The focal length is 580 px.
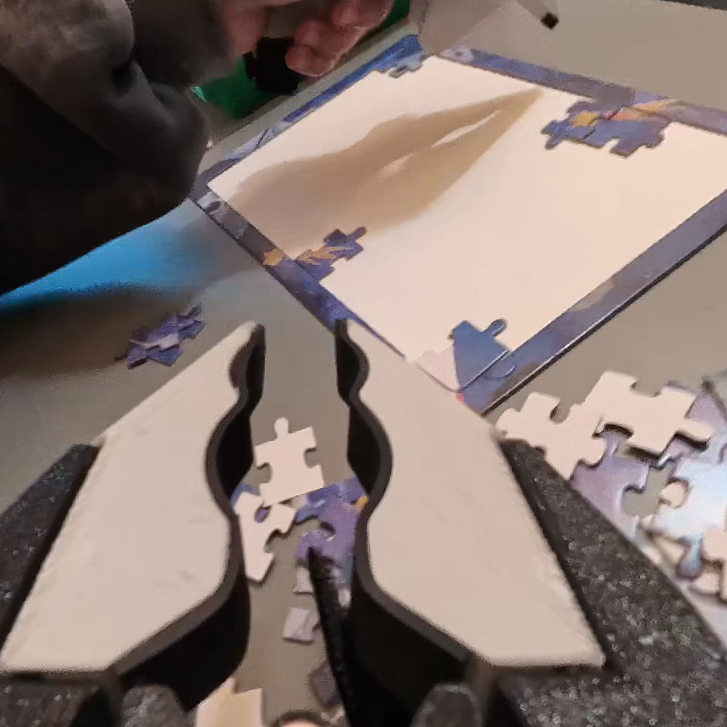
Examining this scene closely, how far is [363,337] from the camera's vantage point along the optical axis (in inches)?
4.94

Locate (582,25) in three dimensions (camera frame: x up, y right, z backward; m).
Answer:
(0.218, 0.138, -0.403)

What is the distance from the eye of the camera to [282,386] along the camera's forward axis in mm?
275

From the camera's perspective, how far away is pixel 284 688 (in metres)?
0.188

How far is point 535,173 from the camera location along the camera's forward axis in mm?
322

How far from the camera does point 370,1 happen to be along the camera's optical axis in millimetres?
316

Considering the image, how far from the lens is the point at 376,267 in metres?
0.310

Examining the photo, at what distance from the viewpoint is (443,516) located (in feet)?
0.268

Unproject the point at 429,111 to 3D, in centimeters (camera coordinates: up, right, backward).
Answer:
(16.3, 3.9, -39.2)

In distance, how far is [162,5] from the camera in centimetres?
27.0

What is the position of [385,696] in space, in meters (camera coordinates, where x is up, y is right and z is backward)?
(-0.104, 0.005, -0.179)

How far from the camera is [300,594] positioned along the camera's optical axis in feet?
0.682

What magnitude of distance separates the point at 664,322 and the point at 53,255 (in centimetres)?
31.6
